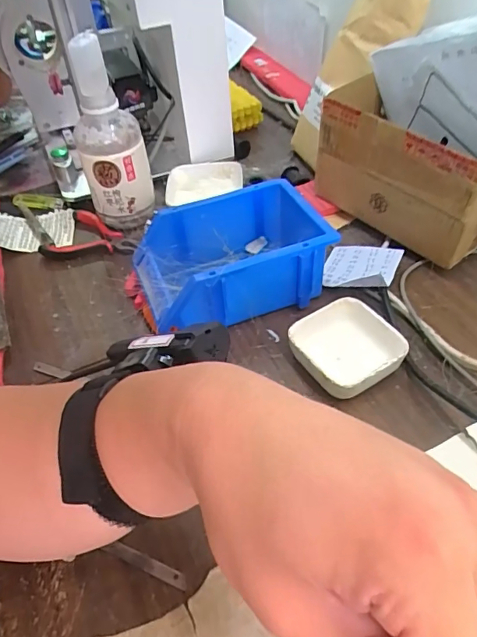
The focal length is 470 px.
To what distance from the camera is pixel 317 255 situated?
1.429 ft

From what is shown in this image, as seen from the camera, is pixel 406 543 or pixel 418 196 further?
pixel 418 196

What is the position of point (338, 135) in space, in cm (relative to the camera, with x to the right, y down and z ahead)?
(11.1, -20.4, 52.6)

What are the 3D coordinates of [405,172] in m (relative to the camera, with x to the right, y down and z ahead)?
(0.167, -0.145, 0.473)

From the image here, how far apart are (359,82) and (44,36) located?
0.48 meters

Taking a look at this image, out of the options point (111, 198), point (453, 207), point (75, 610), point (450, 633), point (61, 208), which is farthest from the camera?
point (61, 208)

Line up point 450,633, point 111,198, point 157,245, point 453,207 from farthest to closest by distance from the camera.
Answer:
point 111,198 → point 157,245 → point 453,207 → point 450,633

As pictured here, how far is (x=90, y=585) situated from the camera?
316 mm

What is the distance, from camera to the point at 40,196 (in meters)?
0.64

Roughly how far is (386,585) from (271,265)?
12.53 inches

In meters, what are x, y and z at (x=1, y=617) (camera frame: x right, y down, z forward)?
(-0.154, 0.195, 0.306)

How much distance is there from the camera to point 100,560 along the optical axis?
1.076ft

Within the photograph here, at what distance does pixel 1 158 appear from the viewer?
2.310 ft

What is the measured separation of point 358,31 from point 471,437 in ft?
1.63

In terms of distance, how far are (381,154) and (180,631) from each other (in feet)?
1.47

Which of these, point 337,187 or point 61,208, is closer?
point 337,187

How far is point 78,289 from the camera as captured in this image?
1.732ft

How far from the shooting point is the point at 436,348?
0.43 meters

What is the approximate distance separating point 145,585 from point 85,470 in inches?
5.52

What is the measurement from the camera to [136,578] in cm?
31.9

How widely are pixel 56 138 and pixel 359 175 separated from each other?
48.6 cm

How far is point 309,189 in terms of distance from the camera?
24.70 inches

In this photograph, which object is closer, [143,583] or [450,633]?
[450,633]
